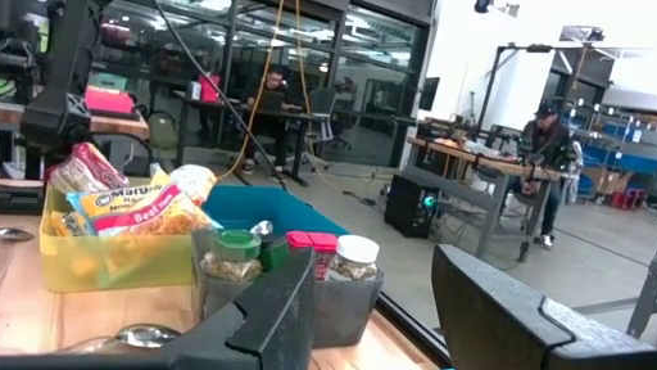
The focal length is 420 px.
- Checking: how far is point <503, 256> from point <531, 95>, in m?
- 1.91 m
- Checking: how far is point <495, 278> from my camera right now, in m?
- 0.08 m
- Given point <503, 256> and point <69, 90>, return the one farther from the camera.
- point <503, 256>
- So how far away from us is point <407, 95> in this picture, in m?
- 5.53 m
